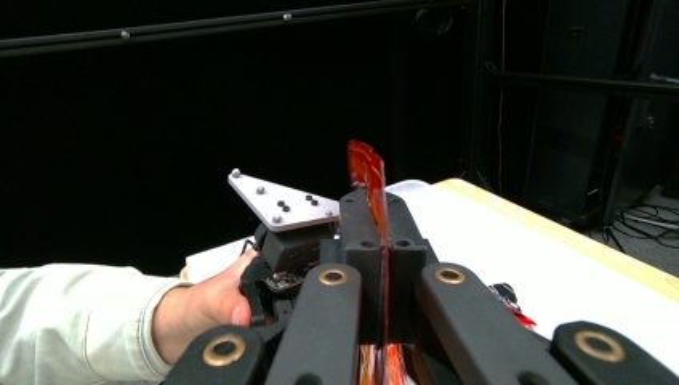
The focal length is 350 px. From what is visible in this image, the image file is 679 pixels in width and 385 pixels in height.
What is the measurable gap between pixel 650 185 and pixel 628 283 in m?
1.75

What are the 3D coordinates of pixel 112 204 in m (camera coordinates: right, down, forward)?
(-0.693, 0.037, 1.061)

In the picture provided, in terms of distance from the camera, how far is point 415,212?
2.067 feet

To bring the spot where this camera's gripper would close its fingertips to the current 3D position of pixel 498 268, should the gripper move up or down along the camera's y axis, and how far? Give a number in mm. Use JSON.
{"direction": "down", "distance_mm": 97}

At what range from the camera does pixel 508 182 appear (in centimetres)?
164.3

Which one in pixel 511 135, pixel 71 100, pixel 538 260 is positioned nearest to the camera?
pixel 538 260

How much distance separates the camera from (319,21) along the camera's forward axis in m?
1.15

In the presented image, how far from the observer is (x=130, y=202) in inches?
42.50

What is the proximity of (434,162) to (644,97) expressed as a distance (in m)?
0.81

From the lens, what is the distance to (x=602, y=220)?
1538 millimetres

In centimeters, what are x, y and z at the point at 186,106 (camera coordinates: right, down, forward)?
(-46.7, -26.2, 106.2)

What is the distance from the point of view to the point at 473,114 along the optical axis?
149.9 cm

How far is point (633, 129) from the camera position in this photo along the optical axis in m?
1.31

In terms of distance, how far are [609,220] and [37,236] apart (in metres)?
2.15

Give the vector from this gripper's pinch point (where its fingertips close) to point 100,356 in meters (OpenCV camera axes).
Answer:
(-0.204, 0.128, 0.170)

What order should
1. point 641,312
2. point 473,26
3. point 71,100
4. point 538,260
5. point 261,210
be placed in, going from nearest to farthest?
point 261,210, point 641,312, point 538,260, point 71,100, point 473,26

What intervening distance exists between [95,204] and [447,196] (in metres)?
1.01

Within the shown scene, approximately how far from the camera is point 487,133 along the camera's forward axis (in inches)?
61.38

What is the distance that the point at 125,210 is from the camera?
42.59 inches

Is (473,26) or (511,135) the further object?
(511,135)

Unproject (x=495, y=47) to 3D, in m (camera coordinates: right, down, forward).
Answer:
(0.639, -0.592, 1.414)

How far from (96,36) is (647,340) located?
1.22 m

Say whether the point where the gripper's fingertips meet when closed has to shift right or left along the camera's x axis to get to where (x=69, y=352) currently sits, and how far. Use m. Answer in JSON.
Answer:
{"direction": "left", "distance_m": 0.233}

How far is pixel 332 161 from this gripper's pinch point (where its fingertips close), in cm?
128.4

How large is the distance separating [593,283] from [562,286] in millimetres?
37

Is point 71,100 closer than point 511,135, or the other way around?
point 71,100
